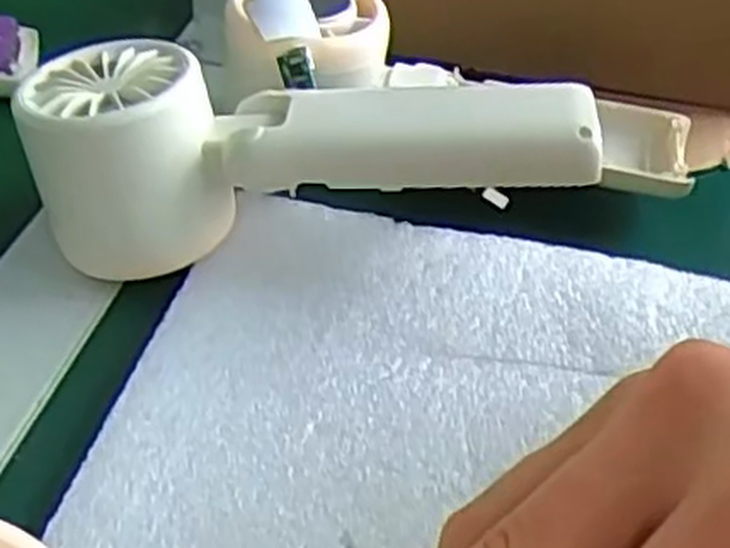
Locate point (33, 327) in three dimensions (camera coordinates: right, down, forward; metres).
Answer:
(-0.097, 0.016, 0.286)

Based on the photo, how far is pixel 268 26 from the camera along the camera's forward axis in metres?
0.31

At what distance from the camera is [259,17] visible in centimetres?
32.2

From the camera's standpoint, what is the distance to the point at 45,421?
0.860ft

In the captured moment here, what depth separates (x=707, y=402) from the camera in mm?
156

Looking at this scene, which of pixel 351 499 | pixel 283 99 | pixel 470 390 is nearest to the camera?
pixel 351 499

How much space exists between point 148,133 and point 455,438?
11.6 cm

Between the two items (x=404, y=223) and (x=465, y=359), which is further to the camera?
(x=404, y=223)

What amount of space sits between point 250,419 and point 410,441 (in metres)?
0.04

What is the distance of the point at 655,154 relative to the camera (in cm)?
35.4

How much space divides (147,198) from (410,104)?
3.18 inches

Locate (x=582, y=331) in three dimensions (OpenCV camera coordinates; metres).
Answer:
(0.063, 0.016, 0.283)

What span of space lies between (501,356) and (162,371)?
9.3 centimetres

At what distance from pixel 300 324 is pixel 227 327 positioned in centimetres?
2.1

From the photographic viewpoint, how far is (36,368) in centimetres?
27.4

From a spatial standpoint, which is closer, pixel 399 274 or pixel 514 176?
pixel 514 176

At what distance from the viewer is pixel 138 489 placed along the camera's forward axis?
23.5 cm

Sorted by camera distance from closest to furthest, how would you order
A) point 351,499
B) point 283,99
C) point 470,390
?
1. point 351,499
2. point 470,390
3. point 283,99

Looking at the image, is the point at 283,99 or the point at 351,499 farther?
the point at 283,99

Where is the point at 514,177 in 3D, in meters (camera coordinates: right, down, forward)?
(0.041, -0.026, 0.267)

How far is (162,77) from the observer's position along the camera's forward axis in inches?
10.98

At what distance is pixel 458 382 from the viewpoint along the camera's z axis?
0.880 ft
